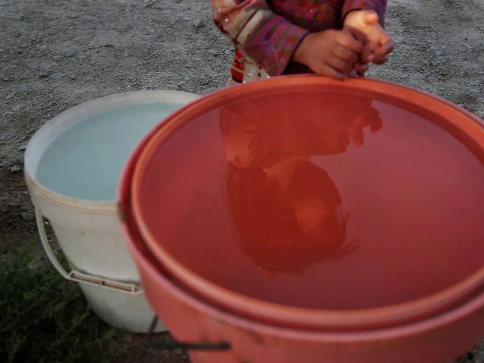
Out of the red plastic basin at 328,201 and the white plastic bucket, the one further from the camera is the white plastic bucket.
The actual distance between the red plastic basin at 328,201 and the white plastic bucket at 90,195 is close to 14.7in.
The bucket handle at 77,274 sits 30.7in from the camera.
